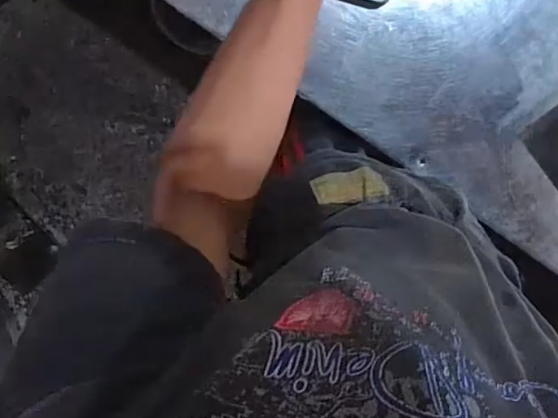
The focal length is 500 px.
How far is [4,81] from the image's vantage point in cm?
146.7

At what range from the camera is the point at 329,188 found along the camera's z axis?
470 mm

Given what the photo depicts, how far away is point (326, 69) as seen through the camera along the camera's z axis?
23.01 inches

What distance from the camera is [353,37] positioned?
22.19 inches

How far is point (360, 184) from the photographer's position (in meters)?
0.470

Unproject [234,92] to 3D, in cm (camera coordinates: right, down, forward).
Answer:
(-3.2, -8.0, 34.1)

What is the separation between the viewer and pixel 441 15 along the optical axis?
545 mm

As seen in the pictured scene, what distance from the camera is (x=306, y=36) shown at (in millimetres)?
355

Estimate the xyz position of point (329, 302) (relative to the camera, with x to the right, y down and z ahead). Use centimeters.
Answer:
(2.6, 5.0, 26.2)

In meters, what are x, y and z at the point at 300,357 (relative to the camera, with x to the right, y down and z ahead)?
(0.008, 0.066, 0.216)

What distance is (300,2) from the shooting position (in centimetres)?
33.7

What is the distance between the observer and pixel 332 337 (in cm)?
23.2
